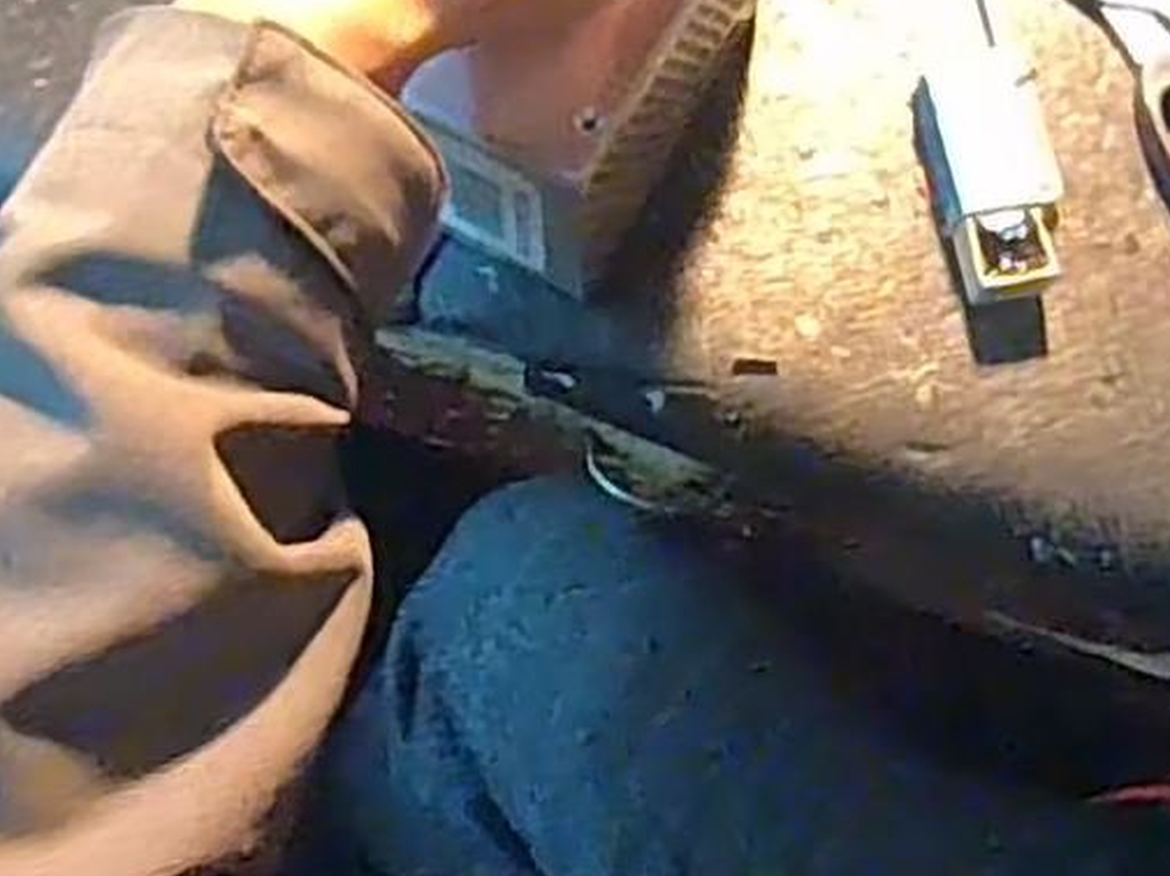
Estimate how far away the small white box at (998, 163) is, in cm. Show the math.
Endpoints: (962, 54), (1027, 297)
Actual span: about 7.0 cm
Apparent span = sqrt((1027 - 962)^2 + (297 - 54)^2) = 252 px
Focal length: about 1420 px
Depth = focal length * actual span / apparent span = 1420 * 7.0 / 252 = 39.4 cm
